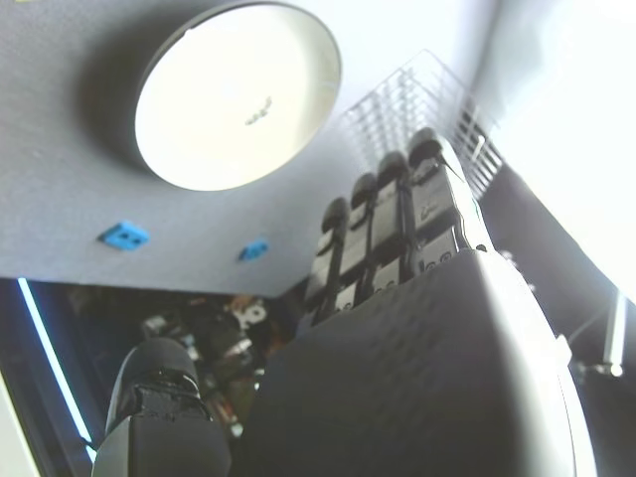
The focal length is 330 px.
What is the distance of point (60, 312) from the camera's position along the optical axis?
22.07 inches

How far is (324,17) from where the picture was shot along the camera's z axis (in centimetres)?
27.7

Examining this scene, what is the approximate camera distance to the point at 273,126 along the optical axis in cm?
34.6

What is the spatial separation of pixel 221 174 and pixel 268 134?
6.8 centimetres

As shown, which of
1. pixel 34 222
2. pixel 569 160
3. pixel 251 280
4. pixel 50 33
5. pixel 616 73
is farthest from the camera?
pixel 251 280

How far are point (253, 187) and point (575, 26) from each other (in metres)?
0.423

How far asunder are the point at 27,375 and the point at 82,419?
102 mm

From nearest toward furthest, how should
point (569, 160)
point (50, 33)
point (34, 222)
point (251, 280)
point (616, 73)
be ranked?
point (50, 33) < point (34, 222) < point (616, 73) < point (569, 160) < point (251, 280)

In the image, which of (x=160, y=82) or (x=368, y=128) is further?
(x=368, y=128)

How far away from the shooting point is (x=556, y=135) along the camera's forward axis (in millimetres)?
512

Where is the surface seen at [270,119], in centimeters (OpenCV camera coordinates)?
(-7.1, -13.8, 33.7)

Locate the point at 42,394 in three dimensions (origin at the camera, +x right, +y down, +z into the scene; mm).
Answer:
(-429, 202, 459)

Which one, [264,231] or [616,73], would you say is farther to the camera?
[264,231]

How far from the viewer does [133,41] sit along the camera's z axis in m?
0.203

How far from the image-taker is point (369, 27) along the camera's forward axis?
316 mm

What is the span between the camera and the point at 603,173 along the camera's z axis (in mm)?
494

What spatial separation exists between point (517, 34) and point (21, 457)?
33.67 inches

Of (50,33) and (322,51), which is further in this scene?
(322,51)

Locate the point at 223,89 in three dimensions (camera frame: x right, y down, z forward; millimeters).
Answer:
(-98, -138, 275)

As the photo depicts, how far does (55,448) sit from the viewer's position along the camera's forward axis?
432 millimetres

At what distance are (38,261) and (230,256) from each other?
0.270 m

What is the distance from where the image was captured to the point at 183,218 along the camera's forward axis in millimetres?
389

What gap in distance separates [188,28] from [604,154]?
0.551 m
